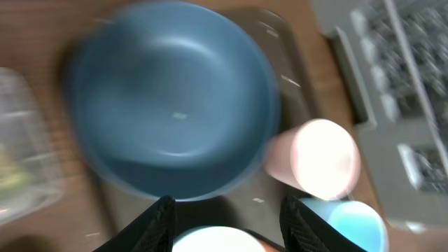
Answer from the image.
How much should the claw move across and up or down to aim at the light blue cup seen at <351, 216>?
The gripper is lined up with the light blue cup seen at <351, 216> once it moves 5 inches right and 5 inches down.
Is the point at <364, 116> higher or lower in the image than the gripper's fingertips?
In the image, the point at <364, 116> appears higher than the gripper's fingertips.
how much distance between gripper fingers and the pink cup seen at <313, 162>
The Euclidean distance from the gripper fingertips to the pink cup seen at <313, 162> is 6 inches.
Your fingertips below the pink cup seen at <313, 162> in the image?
Yes.
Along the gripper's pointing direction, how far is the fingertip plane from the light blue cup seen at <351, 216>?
The remaining forward travel before the fingers are even with the light blue cup seen at <351, 216> is 4 inches.
